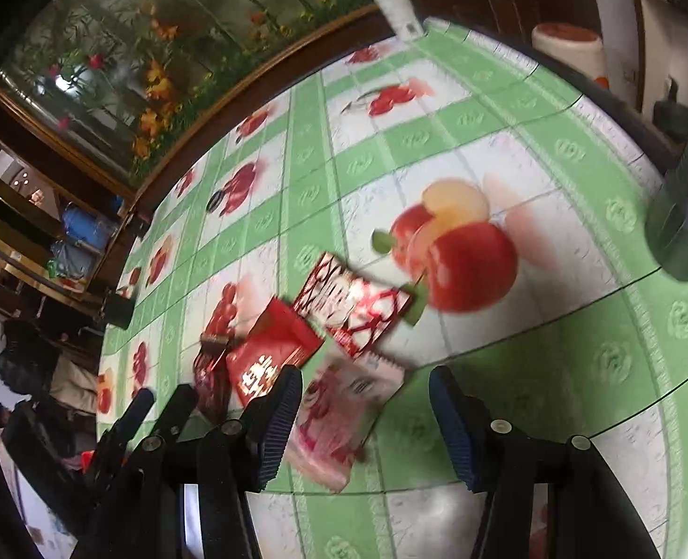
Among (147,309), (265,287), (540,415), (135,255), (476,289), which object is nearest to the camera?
(540,415)

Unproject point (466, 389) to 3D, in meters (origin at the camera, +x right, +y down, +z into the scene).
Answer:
(0.055, 0.049, 0.115)

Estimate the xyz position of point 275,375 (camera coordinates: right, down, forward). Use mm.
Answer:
(-42, 57, 163)

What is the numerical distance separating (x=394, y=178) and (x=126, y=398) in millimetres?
451

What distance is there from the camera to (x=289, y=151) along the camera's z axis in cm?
30.2

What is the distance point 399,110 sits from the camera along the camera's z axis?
0.765ft

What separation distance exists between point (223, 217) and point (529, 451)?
1.140 feet

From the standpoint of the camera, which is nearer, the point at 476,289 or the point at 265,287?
the point at 476,289

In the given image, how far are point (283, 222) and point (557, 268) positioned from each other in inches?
8.18

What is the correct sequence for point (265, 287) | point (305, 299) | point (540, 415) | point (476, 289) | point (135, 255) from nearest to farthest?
point (540, 415), point (476, 289), point (305, 299), point (265, 287), point (135, 255)

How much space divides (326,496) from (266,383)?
76 millimetres

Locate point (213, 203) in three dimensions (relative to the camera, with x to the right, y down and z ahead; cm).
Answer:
(-17.5, -10.3, 35.1)

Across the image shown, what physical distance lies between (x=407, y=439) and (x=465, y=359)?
4.7 centimetres

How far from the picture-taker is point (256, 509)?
140mm

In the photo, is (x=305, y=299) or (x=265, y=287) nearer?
(x=305, y=299)

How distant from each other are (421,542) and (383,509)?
0.027 metres

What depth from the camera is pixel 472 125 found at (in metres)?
0.181

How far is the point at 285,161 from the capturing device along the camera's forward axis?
0.972ft

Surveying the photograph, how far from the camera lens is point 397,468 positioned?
0.115m

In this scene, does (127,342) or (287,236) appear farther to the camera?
(127,342)

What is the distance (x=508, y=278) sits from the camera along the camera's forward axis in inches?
4.95

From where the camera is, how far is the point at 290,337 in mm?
171

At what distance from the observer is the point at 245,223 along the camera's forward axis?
11.00 inches
